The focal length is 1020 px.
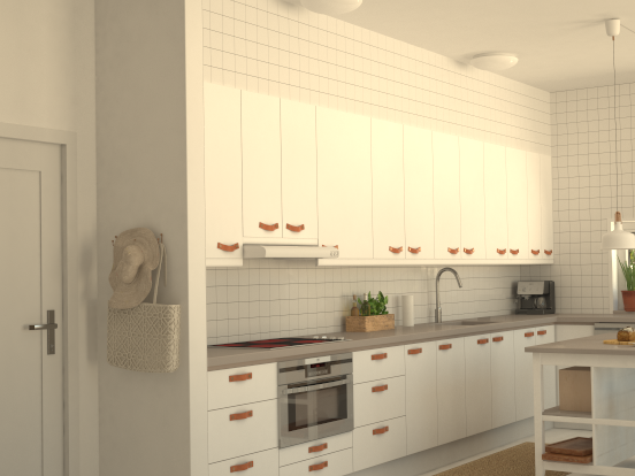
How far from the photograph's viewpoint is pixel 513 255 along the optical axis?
827cm

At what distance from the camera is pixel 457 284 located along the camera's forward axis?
8.16 m

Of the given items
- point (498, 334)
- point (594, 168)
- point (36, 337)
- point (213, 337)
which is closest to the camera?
point (36, 337)

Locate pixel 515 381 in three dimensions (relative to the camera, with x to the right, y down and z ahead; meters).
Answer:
(1.51, 1.09, 7.70)

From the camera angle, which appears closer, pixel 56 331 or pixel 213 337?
pixel 56 331

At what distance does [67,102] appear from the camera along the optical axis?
501 centimetres

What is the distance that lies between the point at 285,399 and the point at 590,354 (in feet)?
5.89

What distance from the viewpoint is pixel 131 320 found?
16.0 feet

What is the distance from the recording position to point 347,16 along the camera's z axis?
6.27m

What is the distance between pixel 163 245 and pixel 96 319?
586 millimetres

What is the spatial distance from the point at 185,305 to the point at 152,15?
4.59ft

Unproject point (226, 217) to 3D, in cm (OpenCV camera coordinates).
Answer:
(-48, -11, 542)

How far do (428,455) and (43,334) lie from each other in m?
2.90

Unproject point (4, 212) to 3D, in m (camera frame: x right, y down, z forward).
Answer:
(-1.43, -0.12, 4.75)

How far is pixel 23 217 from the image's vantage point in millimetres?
4830

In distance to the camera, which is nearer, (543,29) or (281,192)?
(281,192)

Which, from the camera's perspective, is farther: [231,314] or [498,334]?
[498,334]

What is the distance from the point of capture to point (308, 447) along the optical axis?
5556 mm

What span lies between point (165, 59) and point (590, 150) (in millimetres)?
4965

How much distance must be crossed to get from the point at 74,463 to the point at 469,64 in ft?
14.3

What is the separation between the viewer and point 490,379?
736 cm

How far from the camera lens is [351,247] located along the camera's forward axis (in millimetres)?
6355

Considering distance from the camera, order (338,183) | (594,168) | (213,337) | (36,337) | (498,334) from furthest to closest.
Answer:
(594,168) > (498,334) > (338,183) > (213,337) > (36,337)
